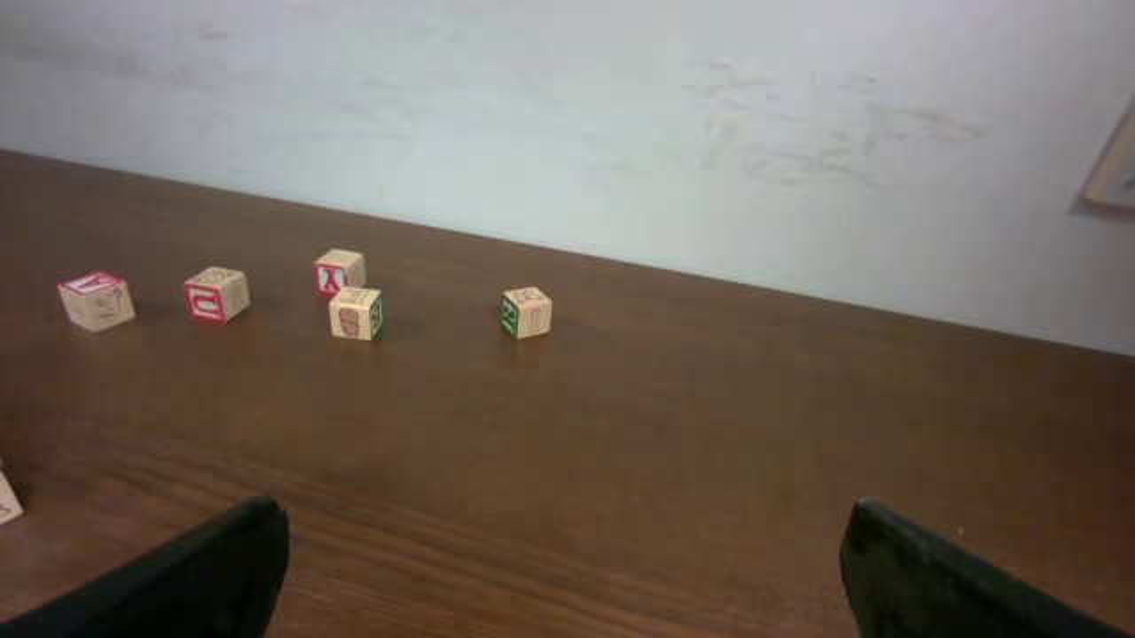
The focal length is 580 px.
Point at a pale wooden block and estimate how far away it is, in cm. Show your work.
Pixel: (96, 295)
Endpoints: (88, 275), (105, 326)
Size in pixels = √((105 - 88)² + (326 - 275)²) = 54 px
Real size ≈ 3.9 cm
Distance = focal length · real size / size in pixels = 580 · 3.9 / 54 = 41.9 cm
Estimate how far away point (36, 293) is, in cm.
45.6
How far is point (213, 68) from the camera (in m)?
0.64
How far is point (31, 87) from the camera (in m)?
0.70
